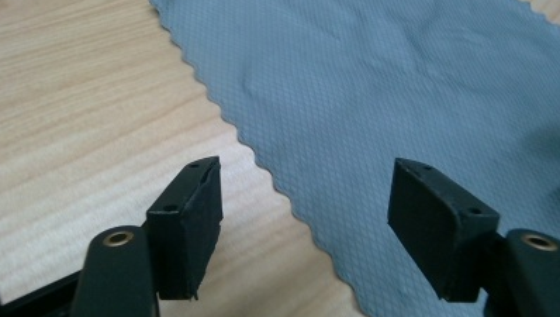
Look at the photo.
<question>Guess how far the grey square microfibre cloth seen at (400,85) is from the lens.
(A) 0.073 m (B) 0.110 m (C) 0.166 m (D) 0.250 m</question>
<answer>(C)</answer>
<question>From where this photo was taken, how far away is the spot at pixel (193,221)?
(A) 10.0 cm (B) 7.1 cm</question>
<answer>(B)</answer>
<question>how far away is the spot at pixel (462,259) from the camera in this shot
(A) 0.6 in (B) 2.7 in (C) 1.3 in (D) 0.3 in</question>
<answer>(B)</answer>
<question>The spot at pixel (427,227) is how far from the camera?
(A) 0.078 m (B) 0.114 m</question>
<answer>(A)</answer>
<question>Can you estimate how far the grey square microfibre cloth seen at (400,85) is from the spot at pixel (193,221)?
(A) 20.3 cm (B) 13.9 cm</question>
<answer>(B)</answer>
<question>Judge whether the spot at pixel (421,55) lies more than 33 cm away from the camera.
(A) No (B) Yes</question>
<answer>(A)</answer>
